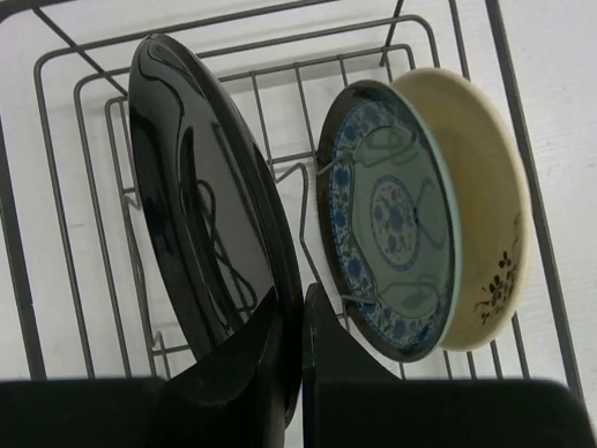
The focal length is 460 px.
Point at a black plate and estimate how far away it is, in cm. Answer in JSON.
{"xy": [203, 221], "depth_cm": 17.8}
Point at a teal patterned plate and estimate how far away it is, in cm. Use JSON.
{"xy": [388, 226], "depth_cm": 25.7}
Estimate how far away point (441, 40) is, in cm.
33.0
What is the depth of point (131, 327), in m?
0.323
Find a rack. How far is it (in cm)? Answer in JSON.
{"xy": [4, 186], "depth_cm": 21.5}
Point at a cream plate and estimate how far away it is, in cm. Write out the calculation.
Pixel: (486, 215)
Endpoints: (448, 70), (497, 335)
Span in the image = √((497 − 448)² + (335 − 70)²) = 269 px
Real span ≈ 12.2 cm
Distance from the camera = focal length × real span ÷ span in the image = 460 × 12.2 ÷ 269 = 20.9 cm
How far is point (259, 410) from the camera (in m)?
0.063
